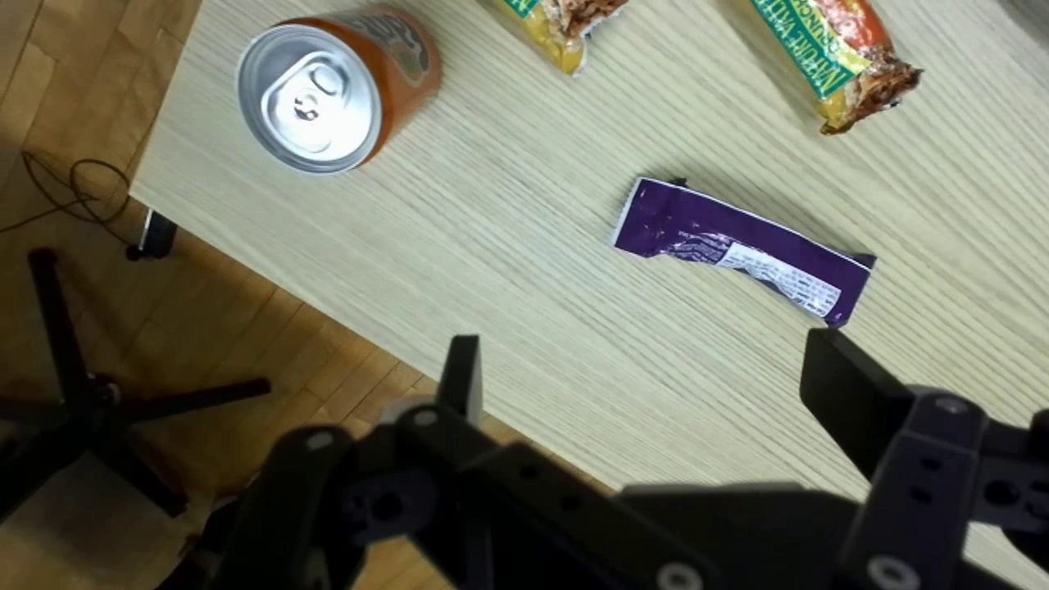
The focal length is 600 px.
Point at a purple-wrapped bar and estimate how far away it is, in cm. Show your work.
Position in the image: (678, 224)
Endpoints: (624, 206), (859, 294)
Apparent size = sqrt((859 - 624)^2 + (294 - 206)^2) = 251 px
True size ≈ 13.3 cm
Distance = focal length * true size / apparent size = 600 * 13.3 / 251 = 31.8 cm
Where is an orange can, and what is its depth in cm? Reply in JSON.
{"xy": [340, 68], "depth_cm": 20.8}
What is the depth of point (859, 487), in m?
0.402
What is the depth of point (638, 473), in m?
0.414
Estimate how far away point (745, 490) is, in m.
0.100
